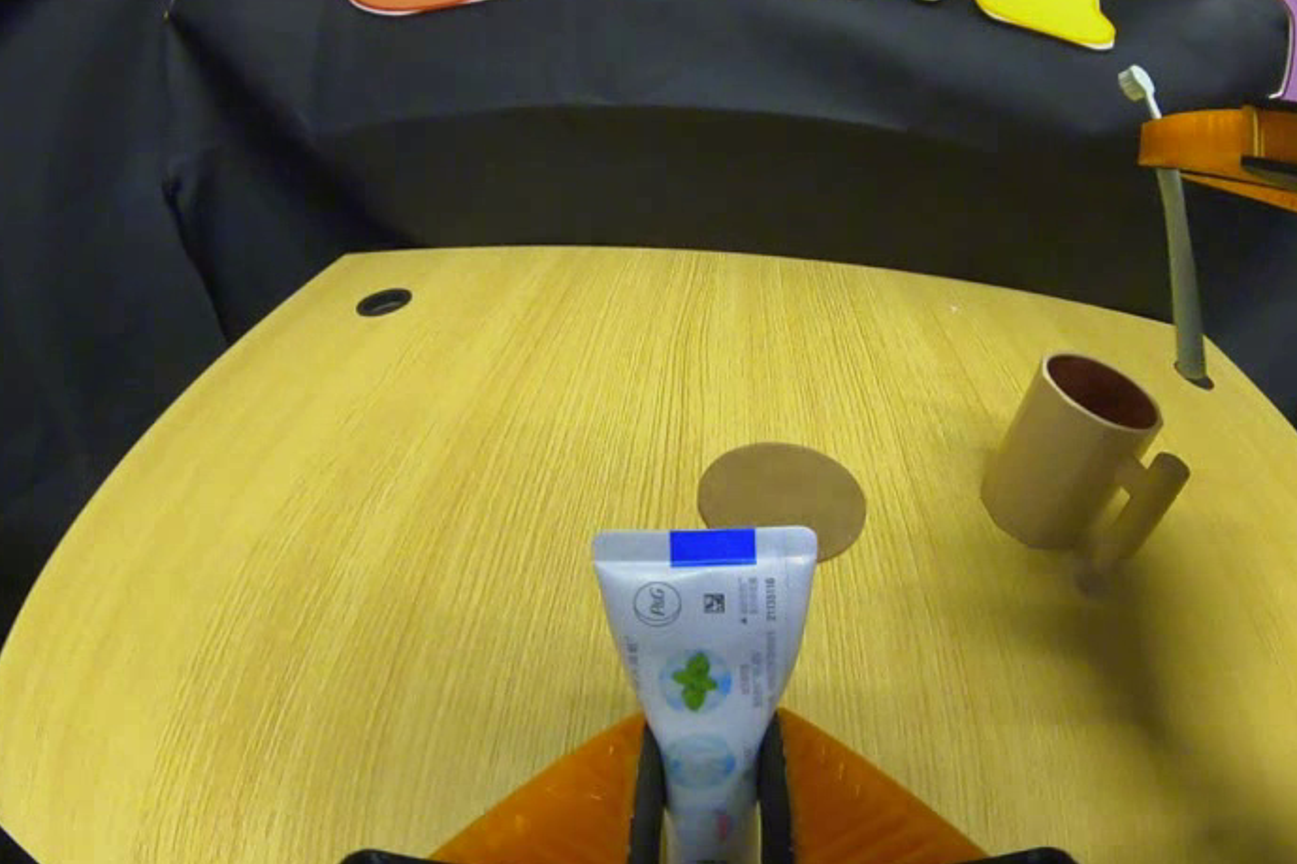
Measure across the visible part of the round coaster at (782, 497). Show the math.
Physical size ≈ 10.0 cm
Edges: (704, 469), (864, 518)
Size in the image = √((864 - 704)² + (518 - 469)²) = 167 px
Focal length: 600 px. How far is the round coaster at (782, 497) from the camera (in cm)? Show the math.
Depth = focal length × physical size / size in the image = 600 × 10.0 / 167 = 35.9 cm
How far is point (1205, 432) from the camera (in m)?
0.423
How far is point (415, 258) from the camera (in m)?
0.555
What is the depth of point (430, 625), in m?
0.271
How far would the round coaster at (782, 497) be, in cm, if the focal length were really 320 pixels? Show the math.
Depth = focal length × physical size / size in the image = 320 × 10.0 / 167 = 19.2 cm
